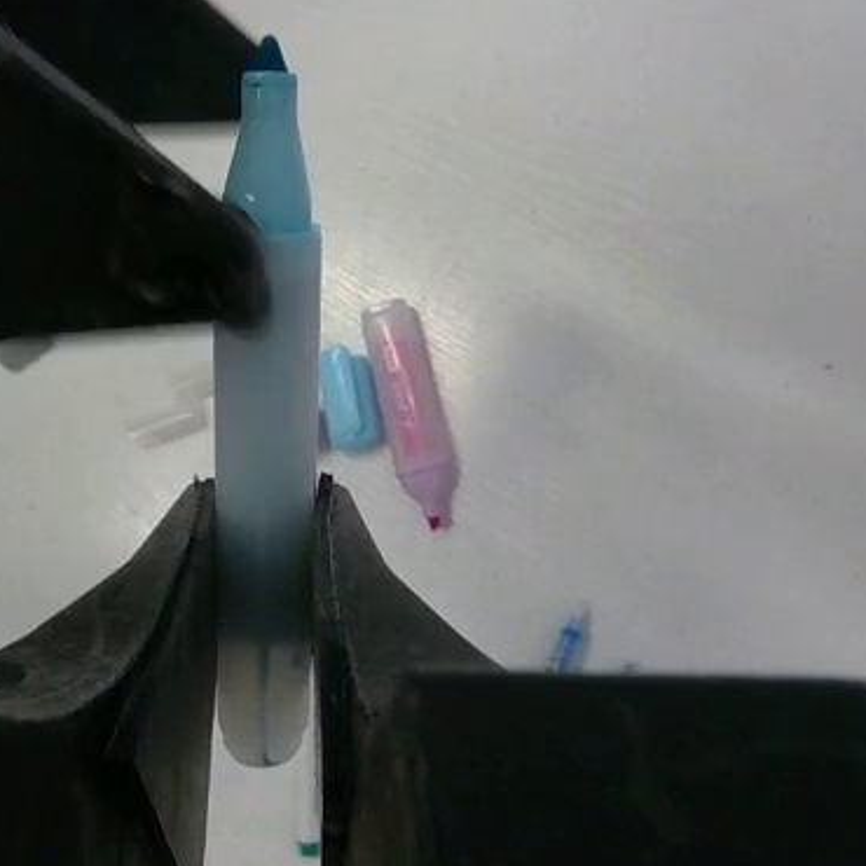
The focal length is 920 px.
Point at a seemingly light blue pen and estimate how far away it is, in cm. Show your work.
Location: (265, 363)
Edges: (215, 400), (316, 402)
Apparent size = sqrt((316 - 215)**2 + (402 - 400)**2) = 101 px
True size ~ 1.4 cm
Depth = focal length * true size / apparent size = 920 * 1.4 / 101 = 12.8 cm
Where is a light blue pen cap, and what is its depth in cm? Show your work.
Location: (347, 392)
Edges: (338, 344), (360, 452)
Apparent size = sqrt((360 - 338)**2 + (452 - 344)**2) = 110 px
True size ~ 5.0 cm
Depth = focal length * true size / apparent size = 920 * 5.0 / 110 = 41.8 cm
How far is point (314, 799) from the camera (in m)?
0.397
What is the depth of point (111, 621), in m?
0.090
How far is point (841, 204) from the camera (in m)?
0.357
